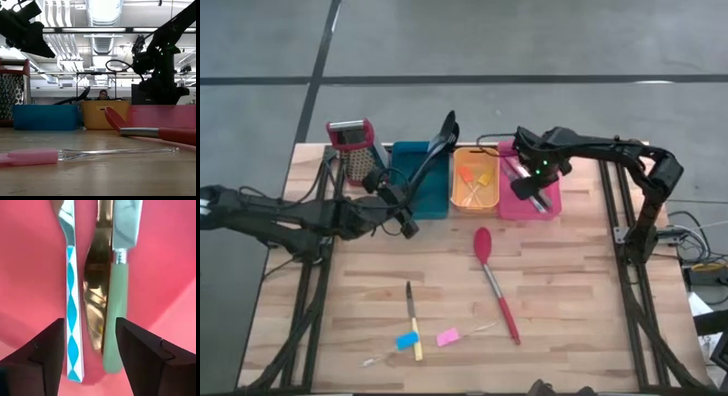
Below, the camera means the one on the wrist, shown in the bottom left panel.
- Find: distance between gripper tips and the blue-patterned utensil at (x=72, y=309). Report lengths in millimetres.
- About 35 mm straight-line.
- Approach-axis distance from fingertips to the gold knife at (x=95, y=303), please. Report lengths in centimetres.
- Approximately 3.3 cm.
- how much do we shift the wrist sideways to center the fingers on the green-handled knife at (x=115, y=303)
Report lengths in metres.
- Probably 0.018 m right.
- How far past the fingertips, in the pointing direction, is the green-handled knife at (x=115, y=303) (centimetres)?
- Approx. 2.9 cm.
